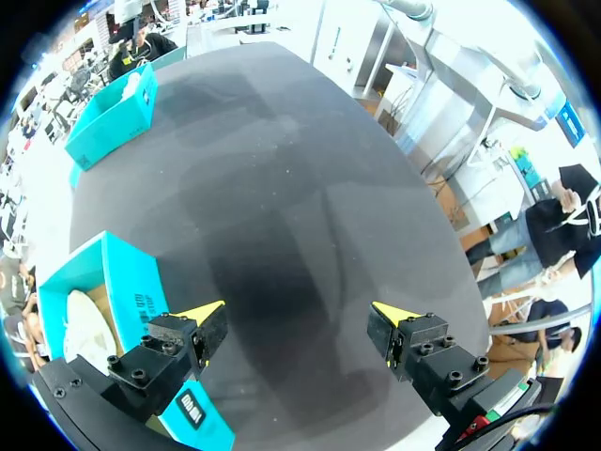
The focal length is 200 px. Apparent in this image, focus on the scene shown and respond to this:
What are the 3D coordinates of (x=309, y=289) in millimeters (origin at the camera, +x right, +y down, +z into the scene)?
(17, 98, 315)

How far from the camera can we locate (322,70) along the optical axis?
193.0 cm

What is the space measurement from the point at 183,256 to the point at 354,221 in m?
0.322

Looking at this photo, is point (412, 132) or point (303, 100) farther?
point (412, 132)

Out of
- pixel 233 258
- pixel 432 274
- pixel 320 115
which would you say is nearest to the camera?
pixel 233 258

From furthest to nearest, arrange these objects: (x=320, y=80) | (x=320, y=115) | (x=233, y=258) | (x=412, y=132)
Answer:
(x=412, y=132)
(x=320, y=80)
(x=320, y=115)
(x=233, y=258)

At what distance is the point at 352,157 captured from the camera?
0.433 meters

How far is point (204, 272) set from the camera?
302 mm

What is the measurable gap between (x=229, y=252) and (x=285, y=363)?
207 mm

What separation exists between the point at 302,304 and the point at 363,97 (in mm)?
2274

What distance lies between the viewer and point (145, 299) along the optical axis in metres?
0.210

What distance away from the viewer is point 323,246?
0.345 metres

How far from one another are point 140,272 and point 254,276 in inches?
7.49

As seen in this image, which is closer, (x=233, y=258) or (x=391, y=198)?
(x=233, y=258)

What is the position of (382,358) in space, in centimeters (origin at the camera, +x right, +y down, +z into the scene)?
(15.0, 23.1, 28.1)

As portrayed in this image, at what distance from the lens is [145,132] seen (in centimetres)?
40.3

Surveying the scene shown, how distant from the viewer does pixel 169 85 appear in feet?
1.678

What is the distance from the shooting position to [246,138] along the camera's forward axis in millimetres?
418

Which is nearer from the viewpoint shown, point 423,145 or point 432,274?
point 432,274

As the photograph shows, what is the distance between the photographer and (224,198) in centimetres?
35.6

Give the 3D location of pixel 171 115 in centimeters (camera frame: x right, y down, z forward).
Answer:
(-38.7, -34.9, 43.6)

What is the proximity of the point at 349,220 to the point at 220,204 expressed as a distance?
24.7cm

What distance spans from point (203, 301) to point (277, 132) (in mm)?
398
